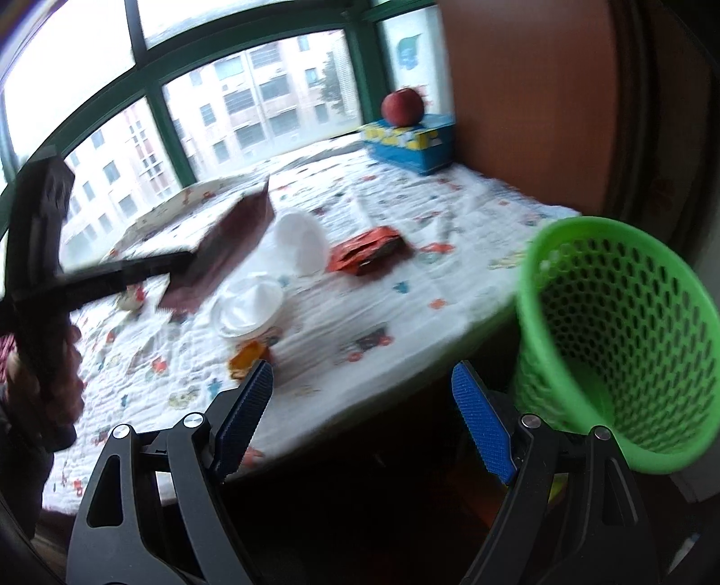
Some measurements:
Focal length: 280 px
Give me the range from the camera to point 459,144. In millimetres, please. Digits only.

442

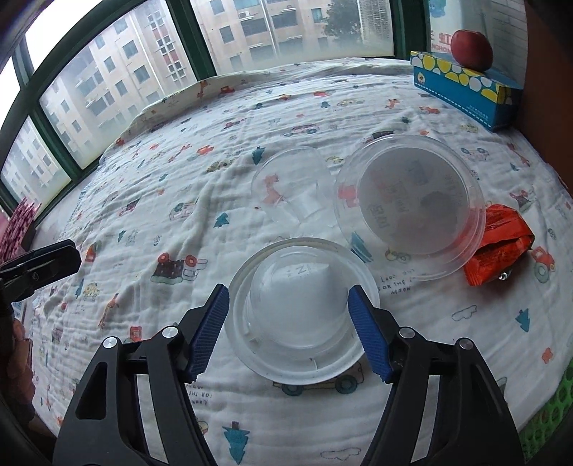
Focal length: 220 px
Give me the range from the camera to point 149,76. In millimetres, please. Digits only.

416

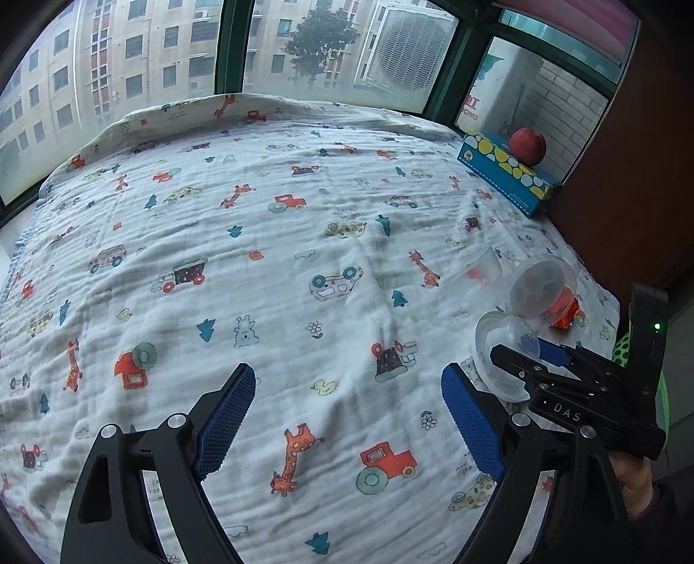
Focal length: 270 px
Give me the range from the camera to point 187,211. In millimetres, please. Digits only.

256

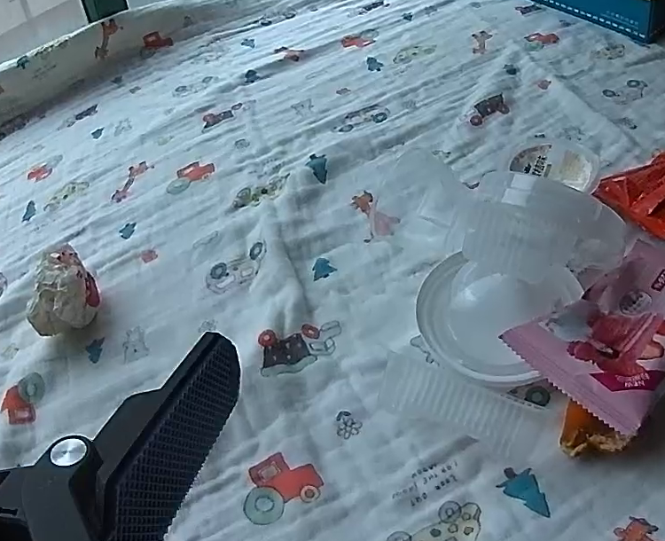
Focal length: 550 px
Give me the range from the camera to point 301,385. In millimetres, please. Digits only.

303

